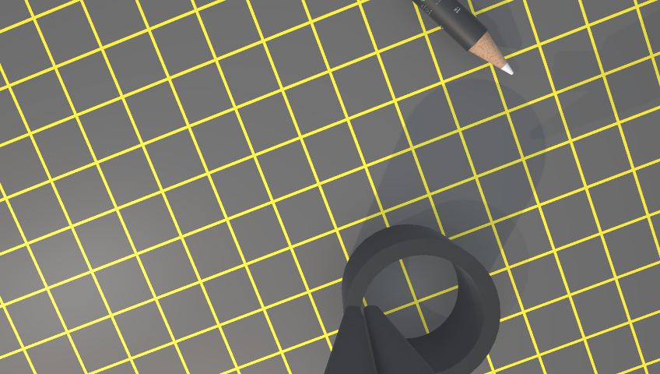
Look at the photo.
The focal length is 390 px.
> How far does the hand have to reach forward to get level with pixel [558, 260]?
approx. 0.158 m
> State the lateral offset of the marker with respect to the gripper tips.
right by 0.078 m
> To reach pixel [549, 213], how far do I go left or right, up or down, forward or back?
right by 0.149 m, up by 0.012 m and forward by 0.157 m
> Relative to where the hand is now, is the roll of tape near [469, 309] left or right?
right
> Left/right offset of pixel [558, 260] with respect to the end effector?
right by 0.157 m
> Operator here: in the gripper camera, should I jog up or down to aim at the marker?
up
